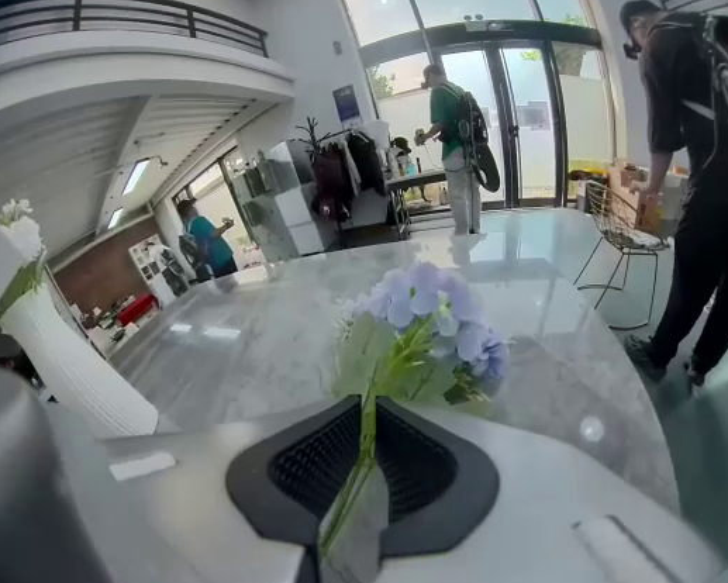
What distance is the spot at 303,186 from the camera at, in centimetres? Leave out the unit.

274.4

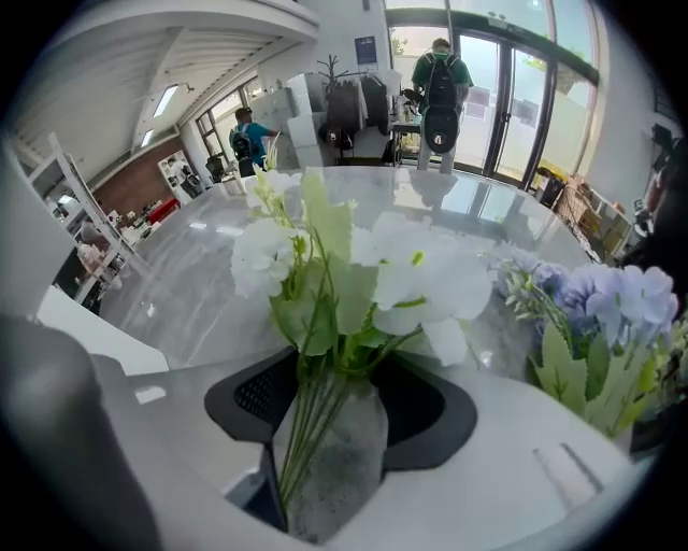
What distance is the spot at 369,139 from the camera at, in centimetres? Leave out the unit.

220.5

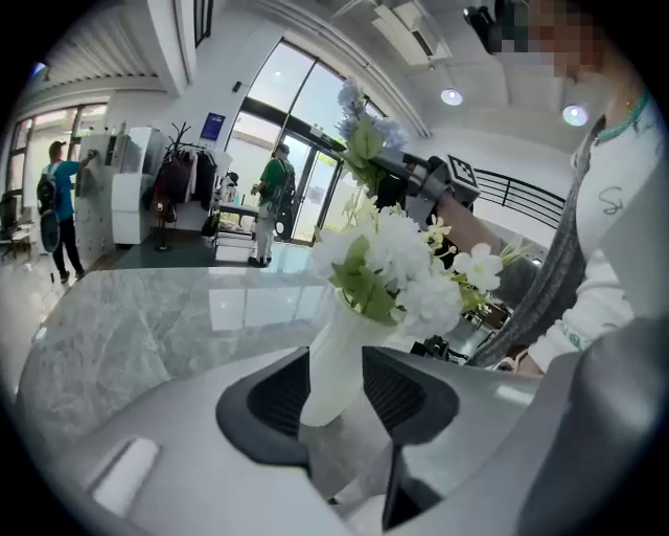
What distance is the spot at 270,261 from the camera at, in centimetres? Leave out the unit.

245.1

